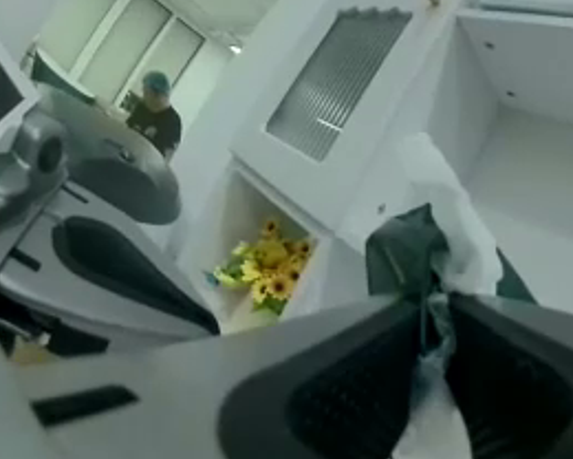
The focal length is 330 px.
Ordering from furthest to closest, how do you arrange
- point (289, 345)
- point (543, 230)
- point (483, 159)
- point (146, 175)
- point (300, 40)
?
point (146, 175) → point (300, 40) → point (483, 159) → point (543, 230) → point (289, 345)

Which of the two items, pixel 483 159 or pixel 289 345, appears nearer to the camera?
pixel 289 345

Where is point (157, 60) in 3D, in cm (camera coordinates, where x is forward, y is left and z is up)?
(584.5, 250.9, 280.7)

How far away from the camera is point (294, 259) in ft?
1.821

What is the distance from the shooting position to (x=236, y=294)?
0.631 meters

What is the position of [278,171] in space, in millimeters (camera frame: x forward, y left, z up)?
(472, 12, 78)

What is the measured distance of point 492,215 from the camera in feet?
1.535

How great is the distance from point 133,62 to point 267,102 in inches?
256.74

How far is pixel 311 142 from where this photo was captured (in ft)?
1.492

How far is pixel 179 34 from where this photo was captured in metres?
5.773

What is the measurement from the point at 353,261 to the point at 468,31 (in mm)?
344

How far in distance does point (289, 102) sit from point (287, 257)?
24.6 centimetres

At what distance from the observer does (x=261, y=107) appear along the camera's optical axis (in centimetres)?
56.9

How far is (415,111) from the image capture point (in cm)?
37.0

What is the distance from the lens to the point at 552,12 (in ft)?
0.740

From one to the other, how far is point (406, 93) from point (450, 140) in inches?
5.41

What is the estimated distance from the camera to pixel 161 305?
0.177m

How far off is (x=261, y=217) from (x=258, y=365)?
0.562 meters

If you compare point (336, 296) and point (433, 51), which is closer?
point (433, 51)

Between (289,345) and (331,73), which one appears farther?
(331,73)

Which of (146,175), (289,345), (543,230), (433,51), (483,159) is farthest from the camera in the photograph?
(146,175)

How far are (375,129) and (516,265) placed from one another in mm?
302

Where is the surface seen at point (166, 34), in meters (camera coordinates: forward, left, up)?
(5.665, 2.398, 3.251)
